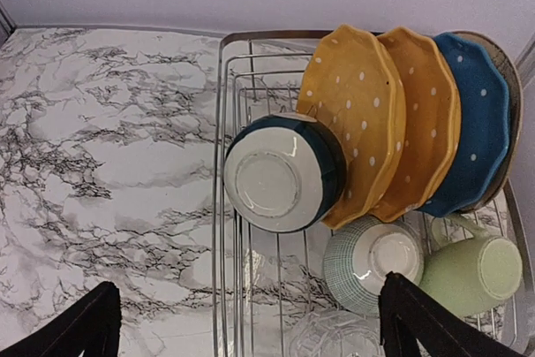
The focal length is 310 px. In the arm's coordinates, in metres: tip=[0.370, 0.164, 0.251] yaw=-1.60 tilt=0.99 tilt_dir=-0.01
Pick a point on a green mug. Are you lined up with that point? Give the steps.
Green mug: pixel (470, 277)
Going straight down, the gripper lands at: (256, 308)
Offset right in the image ≈ 0.185 m
Offset up in the image ≈ -0.001 m
Image right, in the arm's axes = (cos(yaw), sin(yaw)) = (cos(-1.60), sin(-1.60)) = (-0.029, -1.000)
Image up, in the arm's axes = (-sin(yaw), cos(yaw)) = (1.000, -0.029)
Move = offset right · image right + offset up · image up = 0.185 · (-0.029, -1.000) + (-0.001) · (1.000, -0.029) = (-0.006, -0.185) m
Target = tip + move = (0.370, 0.164) + (-0.006, -0.185) = (0.364, -0.021) m
Distance to move = √((-0.006)² + (-0.185)²) = 0.185 m
Lined up (within 0.02 m)? 0.185 ≥ 0.02, so no
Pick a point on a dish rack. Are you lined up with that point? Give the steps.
Dish rack: pixel (267, 282)
Going straight down, the gripper lands at: (256, 308)
Offset right in the image ≈ 0.012 m
Offset up in the image ≈ 0.030 m
Image right, in the arm's axes = (cos(yaw), sin(yaw)) = (cos(-1.60), sin(-1.60)) = (-0.029, -1.000)
Image up, in the arm's axes = (-sin(yaw), cos(yaw)) = (1.000, -0.029)
Move = offset right · image right + offset up · image up = 0.012 · (-0.029, -1.000) + 0.030 · (1.000, -0.029) = (0.030, -0.013) m
Target = tip + move = (0.370, 0.164) + (0.030, -0.013) = (0.400, 0.151) m
Distance to move = √(0.030² + (-0.013)²) = 0.033 m
Lined up (within 0.02 m)? 0.033 ≥ 0.02, so no
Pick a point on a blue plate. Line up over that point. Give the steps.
Blue plate: pixel (483, 87)
Going straight down, the gripper lands at: (256, 308)
Offset right in the image ≈ 0.225 m
Offset up in the image ≈ 0.159 m
Image right, in the arm's axes = (cos(yaw), sin(yaw)) = (cos(-1.60), sin(-1.60)) = (-0.029, -1.000)
Image up, in the arm's axes = (-sin(yaw), cos(yaw)) = (1.000, -0.029)
Move = offset right · image right + offset up · image up = 0.225 · (-0.029, -1.000) + 0.159 · (1.000, -0.029) = (0.152, -0.230) m
Target = tip + move = (0.370, 0.164) + (0.152, -0.230) = (0.522, -0.066) m
Distance to move = √(0.152² + (-0.230)²) = 0.276 m
Lined up before the move (within 0.02 m)? 0.276 ≥ 0.02, so no
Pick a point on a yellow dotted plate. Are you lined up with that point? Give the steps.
Yellow dotted plate: pixel (351, 85)
Going straight down, the gripper lands at: (256, 308)
Offset right in the image ≈ 0.099 m
Offset up in the image ≈ 0.188 m
Image right, in the arm's axes = (cos(yaw), sin(yaw)) = (cos(-1.60), sin(-1.60)) = (-0.029, -1.000)
Image up, in the arm's axes = (-sin(yaw), cos(yaw)) = (1.000, -0.029)
Move = offset right · image right + offset up · image up = 0.099 · (-0.029, -1.000) + 0.188 · (1.000, -0.029) = (0.185, -0.104) m
Target = tip + move = (0.370, 0.164) + (0.185, -0.104) = (0.555, 0.060) m
Distance to move = √(0.185² + (-0.104)²) = 0.212 m
Lined up (within 0.02 m)? 0.212 ≥ 0.02, so no
